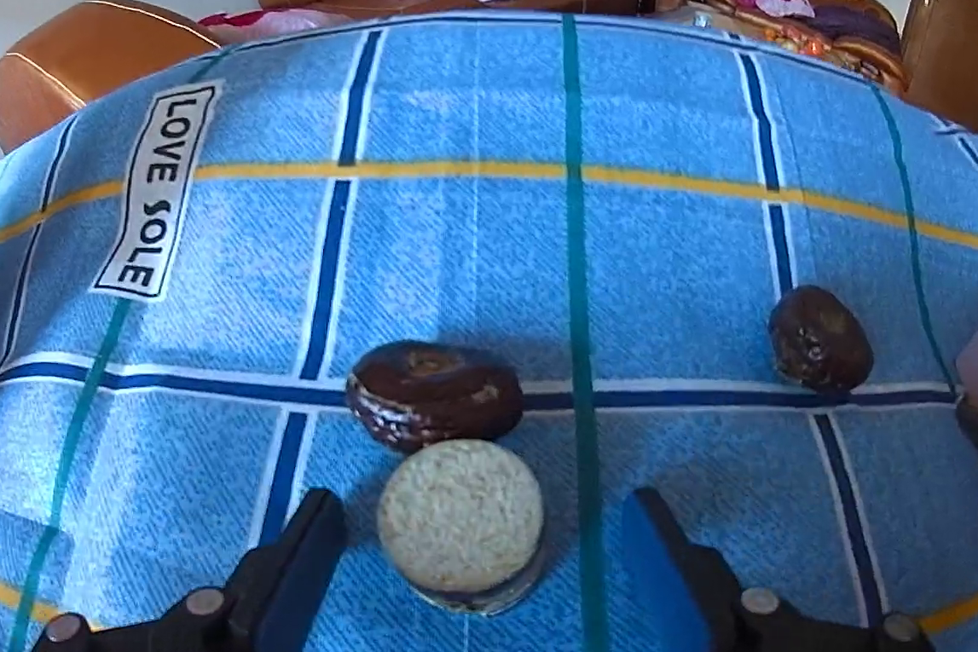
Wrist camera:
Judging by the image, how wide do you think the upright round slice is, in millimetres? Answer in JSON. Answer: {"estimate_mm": 32}
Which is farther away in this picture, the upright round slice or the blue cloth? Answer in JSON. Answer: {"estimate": "blue cloth"}
